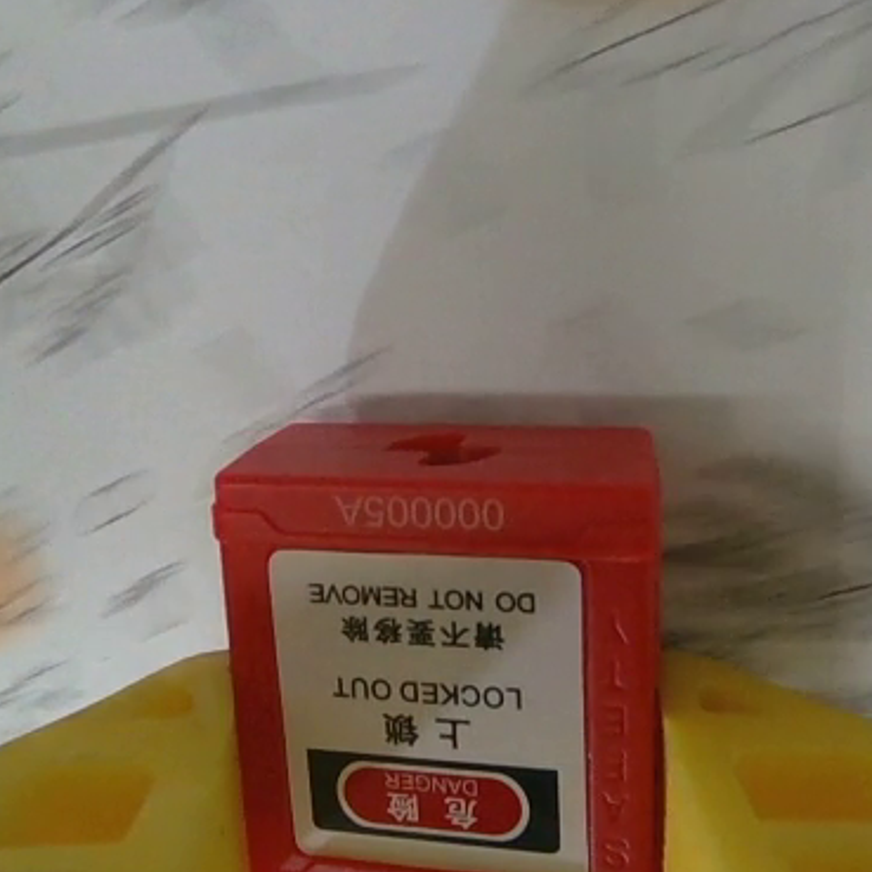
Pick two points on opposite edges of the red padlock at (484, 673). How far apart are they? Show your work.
Actual span ≈ 3.8 cm
Endpoints: (232, 673), (655, 673)
Apparent span = 655 - 232 = 423 px
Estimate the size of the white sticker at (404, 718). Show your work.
Actual span ≈ 2.7 cm
Endpoints: (284, 718), (584, 718)
Apparent span = 584 - 284 = 300 px
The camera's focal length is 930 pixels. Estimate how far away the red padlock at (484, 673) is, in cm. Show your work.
Distance from the camera = focal length × actual span / apparent span = 930 × 3.8 / 423 = 8.4 cm
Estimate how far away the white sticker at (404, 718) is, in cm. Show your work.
Distance from the camera = focal length × actual span / apparent span = 930 × 2.7 / 300 = 8.4 cm
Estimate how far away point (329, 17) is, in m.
0.094
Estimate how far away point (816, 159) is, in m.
0.085
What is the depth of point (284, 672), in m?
0.084
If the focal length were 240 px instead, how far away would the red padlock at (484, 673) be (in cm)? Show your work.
Distance from the camera = focal length × actual span / apparent span = 240 × 3.8 / 423 = 2.2 cm
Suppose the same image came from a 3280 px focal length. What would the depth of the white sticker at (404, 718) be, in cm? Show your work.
Distance from the camera = focal length × actual span / apparent span = 3280 × 2.7 / 300 = 29.5 cm
